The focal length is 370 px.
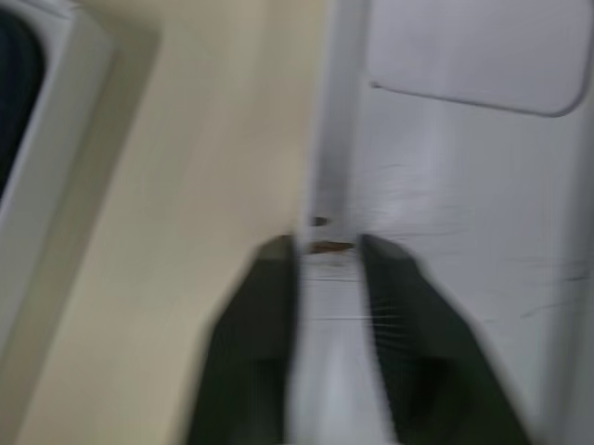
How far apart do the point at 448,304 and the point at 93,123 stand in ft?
0.345

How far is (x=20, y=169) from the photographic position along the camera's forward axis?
0.318 feet

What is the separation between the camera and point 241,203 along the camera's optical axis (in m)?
0.107

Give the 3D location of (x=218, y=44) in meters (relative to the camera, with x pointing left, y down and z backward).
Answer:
(0.022, -0.052, -0.107)

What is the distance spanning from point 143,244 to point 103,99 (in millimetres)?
44

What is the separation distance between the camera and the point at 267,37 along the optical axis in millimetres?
105

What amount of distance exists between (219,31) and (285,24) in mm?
20

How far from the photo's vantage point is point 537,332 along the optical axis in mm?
101

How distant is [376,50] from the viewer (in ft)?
0.332

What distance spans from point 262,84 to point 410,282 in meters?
0.069

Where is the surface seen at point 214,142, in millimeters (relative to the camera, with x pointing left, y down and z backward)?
(23, -23, -108)

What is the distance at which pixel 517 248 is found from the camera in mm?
102

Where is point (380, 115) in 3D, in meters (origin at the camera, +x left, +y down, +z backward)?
(-0.024, -0.029, -0.101)

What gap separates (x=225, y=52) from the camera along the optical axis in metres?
0.107

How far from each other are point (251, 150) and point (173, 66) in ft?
0.112

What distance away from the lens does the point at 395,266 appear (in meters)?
0.078

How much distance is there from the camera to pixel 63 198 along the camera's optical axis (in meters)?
0.106
